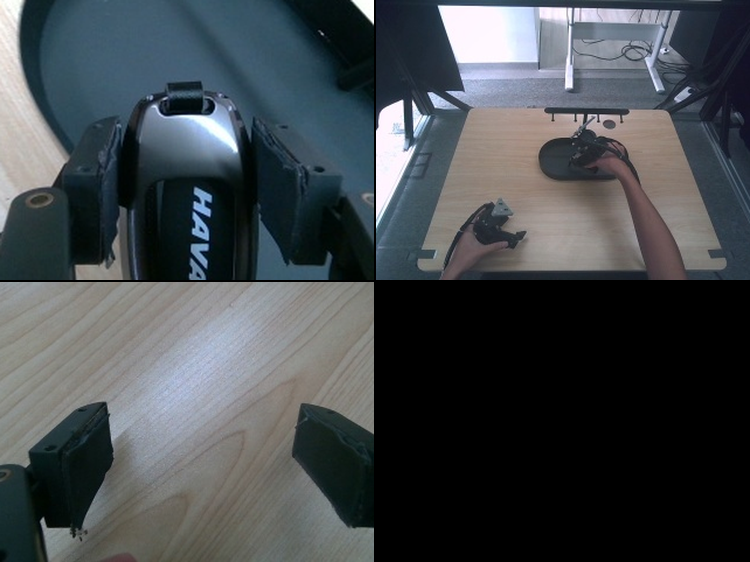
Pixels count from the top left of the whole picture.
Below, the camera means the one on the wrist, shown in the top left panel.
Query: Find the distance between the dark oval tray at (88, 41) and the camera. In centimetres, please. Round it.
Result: I'd estimate 18 cm.
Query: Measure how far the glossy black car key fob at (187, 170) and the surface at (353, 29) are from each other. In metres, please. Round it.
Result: Just about 0.14 m.
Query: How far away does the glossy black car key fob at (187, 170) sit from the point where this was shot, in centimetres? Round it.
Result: About 9 cm from the camera.
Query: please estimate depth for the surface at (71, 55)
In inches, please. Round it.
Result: Around 7 in.
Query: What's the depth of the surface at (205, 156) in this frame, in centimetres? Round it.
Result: The camera is 9 cm from the surface at (205, 156).
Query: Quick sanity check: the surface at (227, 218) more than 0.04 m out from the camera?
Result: yep
